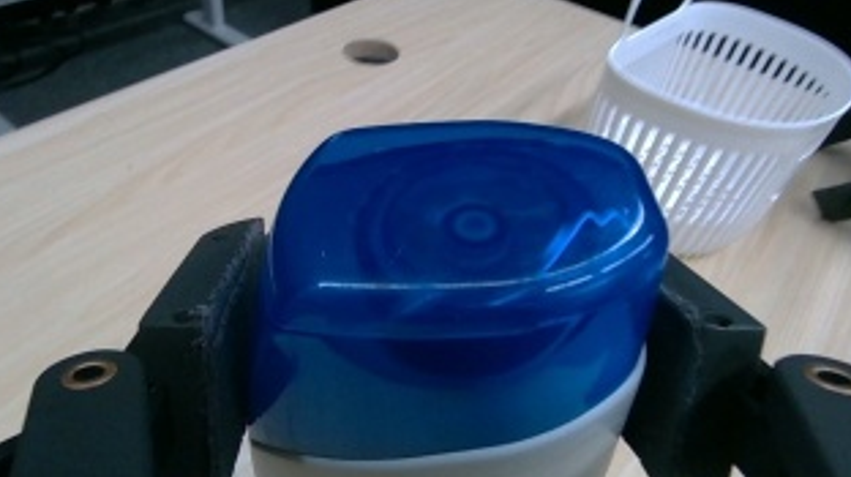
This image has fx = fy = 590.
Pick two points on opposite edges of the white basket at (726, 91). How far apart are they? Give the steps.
True size ≈ 12.3 cm
Opposite edges: (623, 32), (788, 178)
Apparent size = √((788 - 623)² + (178 - 32)²) = 220 px
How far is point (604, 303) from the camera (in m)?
0.068
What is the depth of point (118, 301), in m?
0.304
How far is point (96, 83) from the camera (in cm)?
173.9
